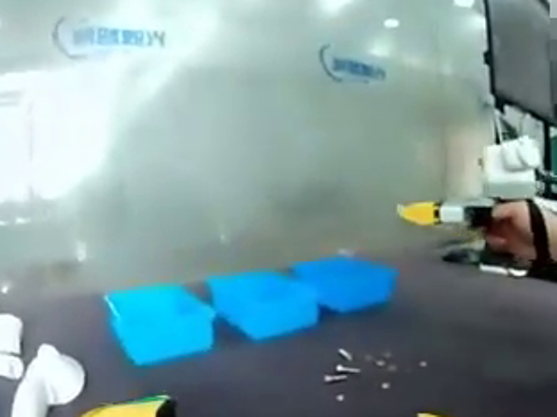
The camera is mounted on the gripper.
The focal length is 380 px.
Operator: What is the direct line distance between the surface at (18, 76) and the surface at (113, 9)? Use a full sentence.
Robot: Taking depth into account, the surface at (18, 76) and the surface at (113, 9) are 23.4 cm apart.
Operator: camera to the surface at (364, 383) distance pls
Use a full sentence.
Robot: From the lens, the surface at (364, 383) is about 36.3 cm away.
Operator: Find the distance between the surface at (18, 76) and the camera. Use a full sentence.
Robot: Along the camera's viewing axis, the surface at (18, 76) is 57.5 cm out.
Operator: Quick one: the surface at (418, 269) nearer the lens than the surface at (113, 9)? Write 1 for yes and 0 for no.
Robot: 0
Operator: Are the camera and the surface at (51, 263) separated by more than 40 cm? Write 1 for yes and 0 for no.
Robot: 1
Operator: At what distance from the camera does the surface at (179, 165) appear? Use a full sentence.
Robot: Along the camera's viewing axis, the surface at (179, 165) is 77.0 cm out.
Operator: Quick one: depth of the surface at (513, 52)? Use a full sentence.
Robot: The image puts the surface at (513, 52) at a depth of 81.3 cm.
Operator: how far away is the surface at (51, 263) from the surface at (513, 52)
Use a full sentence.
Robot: distance from the surface at (513, 52) to the surface at (51, 263) is roughly 119.7 cm
